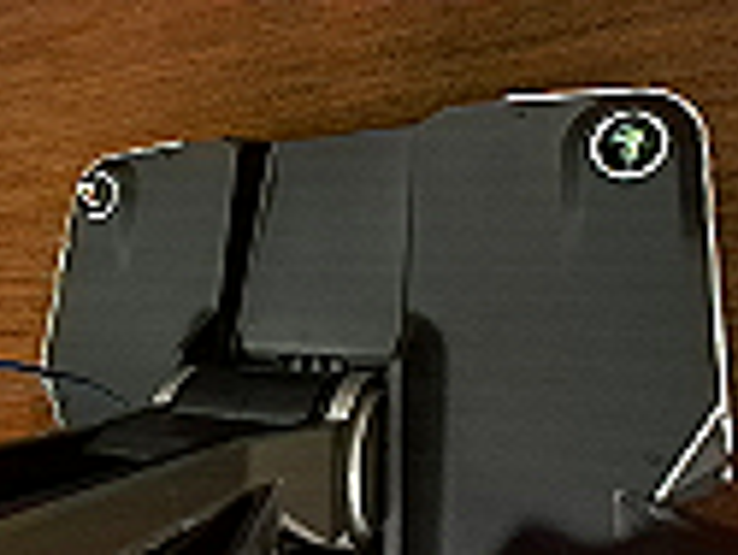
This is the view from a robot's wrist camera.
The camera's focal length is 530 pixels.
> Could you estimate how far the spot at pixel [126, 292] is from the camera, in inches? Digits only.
22.7
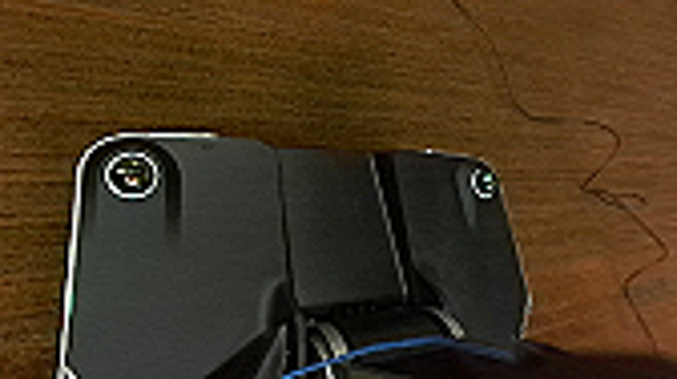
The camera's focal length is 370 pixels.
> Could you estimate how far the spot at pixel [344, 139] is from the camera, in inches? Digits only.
29.2
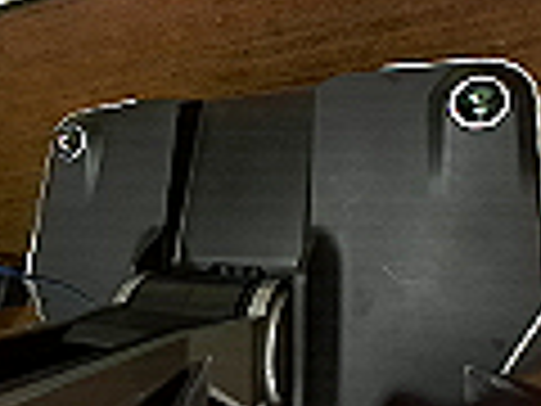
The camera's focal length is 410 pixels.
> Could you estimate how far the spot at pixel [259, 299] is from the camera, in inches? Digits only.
14.4
